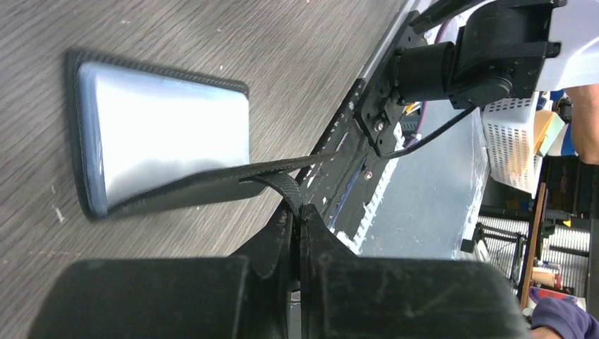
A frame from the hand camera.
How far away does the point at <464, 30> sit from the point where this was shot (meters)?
Approx. 0.300 meters.
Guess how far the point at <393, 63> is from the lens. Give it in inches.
Approx. 13.6 inches.
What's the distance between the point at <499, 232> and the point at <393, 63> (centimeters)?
Approx. 310.0 centimeters.
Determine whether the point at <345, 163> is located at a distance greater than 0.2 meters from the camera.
Yes.
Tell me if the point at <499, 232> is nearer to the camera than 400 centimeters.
Yes.
